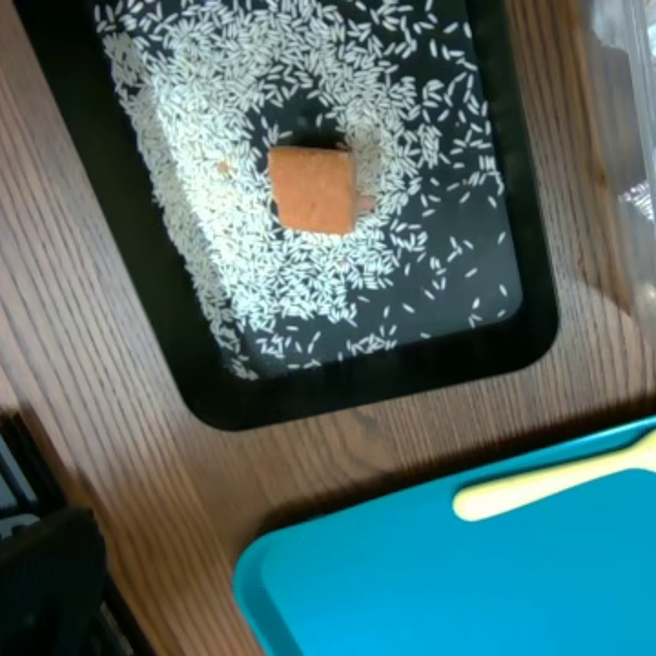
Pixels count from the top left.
**Of the orange cube @ (x=312, y=172) and the black tray @ (x=234, y=403), which sits deeper in the scene?**
The black tray.

**What does the orange cube @ (x=312, y=172) measure across? Give it in mm. No need to be exact. Write numbers in words.**
Thirty-eight millimetres.

